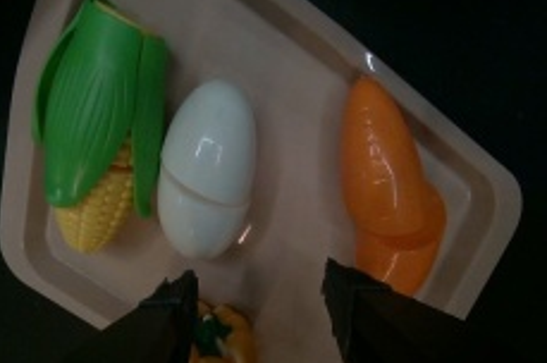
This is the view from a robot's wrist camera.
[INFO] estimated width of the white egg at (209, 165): 1.5 in.
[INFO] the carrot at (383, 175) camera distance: 6.0 in.
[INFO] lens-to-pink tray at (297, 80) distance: 6.5 in.
